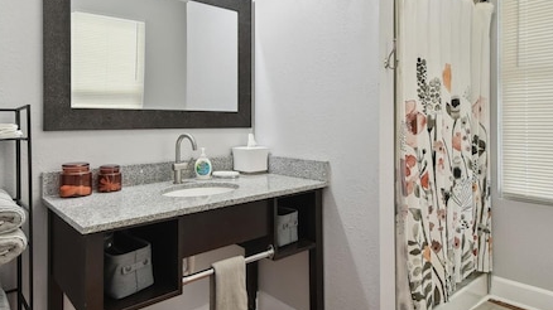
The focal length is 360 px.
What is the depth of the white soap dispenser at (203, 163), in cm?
182.9
